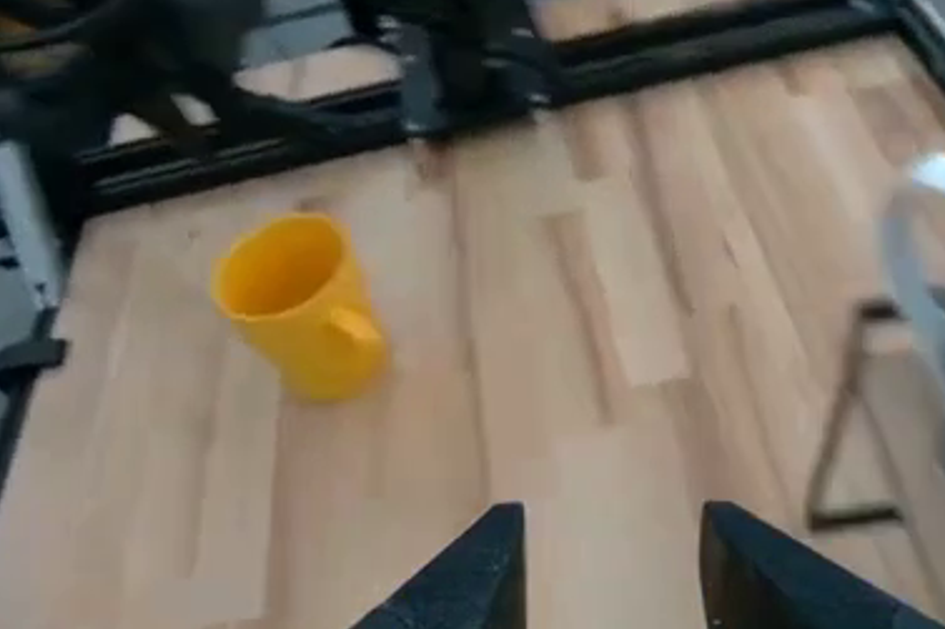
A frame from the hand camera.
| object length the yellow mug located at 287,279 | 5in |
